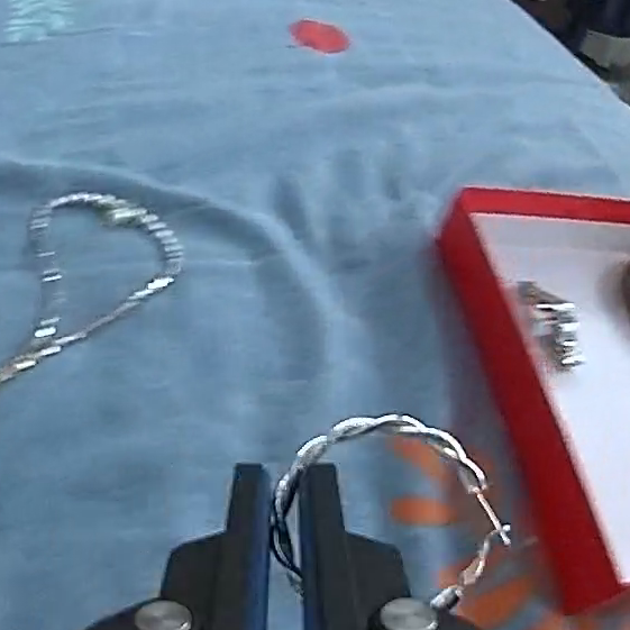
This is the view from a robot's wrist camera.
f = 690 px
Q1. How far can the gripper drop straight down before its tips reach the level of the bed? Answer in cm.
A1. 9.7 cm.

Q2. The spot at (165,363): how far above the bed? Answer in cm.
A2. 0.0 cm.

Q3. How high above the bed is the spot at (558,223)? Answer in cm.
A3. 1.9 cm.

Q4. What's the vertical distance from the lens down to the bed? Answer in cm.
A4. 21.4 cm.

